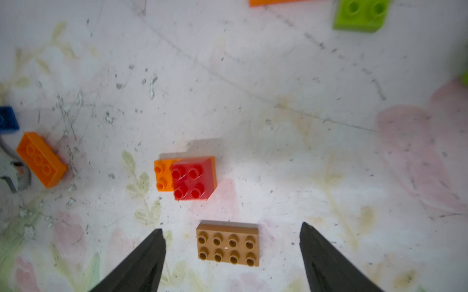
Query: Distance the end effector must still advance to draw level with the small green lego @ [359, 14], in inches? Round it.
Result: The small green lego @ [359, 14] is 3 in ahead.
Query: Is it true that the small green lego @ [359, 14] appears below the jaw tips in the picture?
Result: No.
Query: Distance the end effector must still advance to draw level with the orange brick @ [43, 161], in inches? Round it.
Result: The orange brick @ [43, 161] is 4 in ahead.
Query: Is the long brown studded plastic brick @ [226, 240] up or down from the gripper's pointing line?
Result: For pointing at the long brown studded plastic brick @ [226, 240], the required vertical shift in the end effector's frame is down.
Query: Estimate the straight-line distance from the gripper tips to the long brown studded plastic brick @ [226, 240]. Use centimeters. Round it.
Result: Estimated at 8 cm.
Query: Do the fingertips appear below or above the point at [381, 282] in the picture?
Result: In the picture, the fingertips are above the point at [381, 282].
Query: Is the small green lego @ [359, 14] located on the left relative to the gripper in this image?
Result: No
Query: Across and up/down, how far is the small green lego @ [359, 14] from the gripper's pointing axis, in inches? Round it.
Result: Aligning the claw with the small green lego @ [359, 14] in the gripper frame takes 4 in to the right and 4 in up.
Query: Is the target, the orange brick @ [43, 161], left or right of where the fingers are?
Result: Hmm, left.
